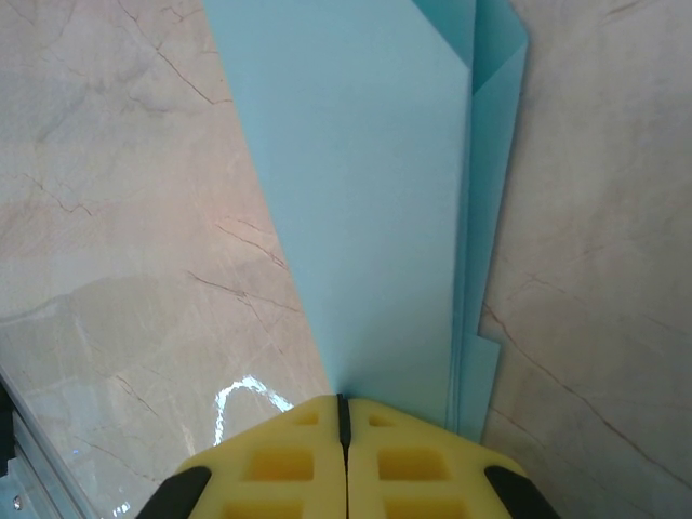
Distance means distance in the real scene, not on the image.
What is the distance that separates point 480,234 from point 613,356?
0.026 m

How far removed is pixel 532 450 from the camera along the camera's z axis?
0.071m

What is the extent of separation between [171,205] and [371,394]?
3.30 inches

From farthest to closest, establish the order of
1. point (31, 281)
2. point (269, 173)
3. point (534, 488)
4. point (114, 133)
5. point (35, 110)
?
point (31, 281), point (35, 110), point (114, 133), point (269, 173), point (534, 488)

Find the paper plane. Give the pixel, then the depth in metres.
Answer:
(368, 195), 0.079 metres

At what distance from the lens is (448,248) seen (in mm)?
72

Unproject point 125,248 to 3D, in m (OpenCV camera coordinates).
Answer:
(-0.077, -0.005, 0.151)

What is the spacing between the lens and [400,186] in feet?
0.246

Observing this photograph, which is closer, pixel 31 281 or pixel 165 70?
pixel 165 70

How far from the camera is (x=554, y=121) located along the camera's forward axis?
0.203ft

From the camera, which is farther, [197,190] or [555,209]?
[197,190]

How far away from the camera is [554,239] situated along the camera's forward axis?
0.064 m

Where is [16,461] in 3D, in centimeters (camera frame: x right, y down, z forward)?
(-23.3, 14.4, 30.3)

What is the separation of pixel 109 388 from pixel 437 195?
0.171m

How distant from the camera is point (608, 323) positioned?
0.061 m

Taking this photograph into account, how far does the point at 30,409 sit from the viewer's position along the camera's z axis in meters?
0.262

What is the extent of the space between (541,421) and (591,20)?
6.0cm

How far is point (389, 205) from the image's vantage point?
0.077 metres
